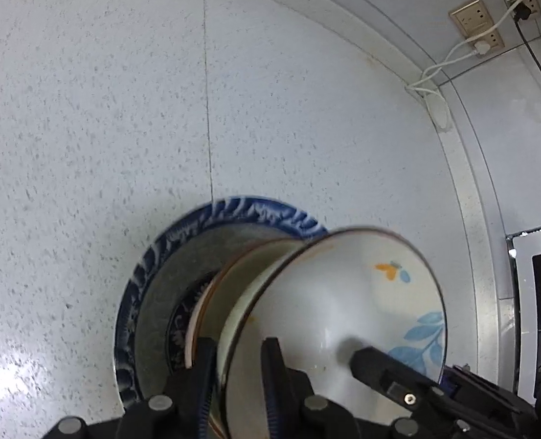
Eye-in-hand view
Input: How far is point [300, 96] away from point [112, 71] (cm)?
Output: 19.4 centimetres
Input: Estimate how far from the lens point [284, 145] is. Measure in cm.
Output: 27.4 centimetres
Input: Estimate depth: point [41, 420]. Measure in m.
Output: 0.105 metres
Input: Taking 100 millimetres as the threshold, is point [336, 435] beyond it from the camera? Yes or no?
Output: no
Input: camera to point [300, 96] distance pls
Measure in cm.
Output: 31.2 centimetres
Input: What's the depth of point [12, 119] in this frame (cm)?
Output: 14.3 centimetres
